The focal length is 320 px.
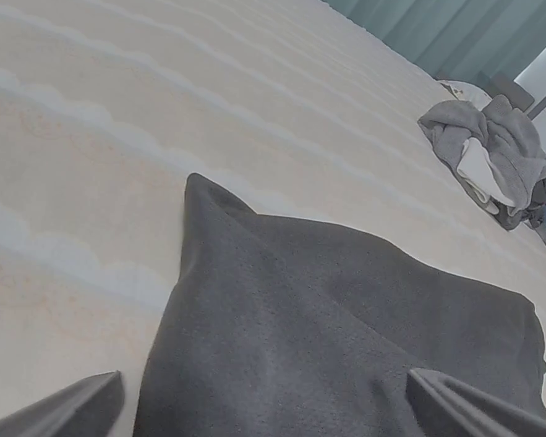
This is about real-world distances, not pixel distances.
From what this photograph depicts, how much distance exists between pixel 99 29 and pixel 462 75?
181.7 cm

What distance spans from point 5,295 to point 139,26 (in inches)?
9.39

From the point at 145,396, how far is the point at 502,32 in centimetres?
194.4

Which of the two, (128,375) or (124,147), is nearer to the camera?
(128,375)

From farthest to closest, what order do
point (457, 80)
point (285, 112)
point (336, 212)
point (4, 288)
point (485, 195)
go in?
point (457, 80), point (485, 195), point (285, 112), point (336, 212), point (4, 288)

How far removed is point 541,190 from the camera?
47.6 cm

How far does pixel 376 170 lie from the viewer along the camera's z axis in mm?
281

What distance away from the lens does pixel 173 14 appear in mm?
278

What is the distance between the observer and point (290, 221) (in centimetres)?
16.5

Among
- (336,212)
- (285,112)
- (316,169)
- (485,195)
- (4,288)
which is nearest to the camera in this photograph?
(4,288)

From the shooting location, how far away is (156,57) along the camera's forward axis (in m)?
0.21

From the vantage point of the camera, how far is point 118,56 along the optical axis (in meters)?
0.19

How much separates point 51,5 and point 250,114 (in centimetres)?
18.5

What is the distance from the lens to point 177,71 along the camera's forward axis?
0.702ft

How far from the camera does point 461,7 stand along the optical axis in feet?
3.99

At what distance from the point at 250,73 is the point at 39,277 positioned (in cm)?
24.3

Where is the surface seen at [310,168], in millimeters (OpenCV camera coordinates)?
(26, -35, 223)

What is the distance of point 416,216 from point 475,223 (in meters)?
0.14

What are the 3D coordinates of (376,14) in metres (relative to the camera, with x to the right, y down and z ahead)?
(0.485, -0.942, 1.300)

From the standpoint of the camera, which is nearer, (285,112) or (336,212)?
(336,212)

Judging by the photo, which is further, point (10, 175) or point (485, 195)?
point (485, 195)

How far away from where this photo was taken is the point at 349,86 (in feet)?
1.35

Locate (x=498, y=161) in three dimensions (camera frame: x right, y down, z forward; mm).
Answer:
(312, -80, 388)
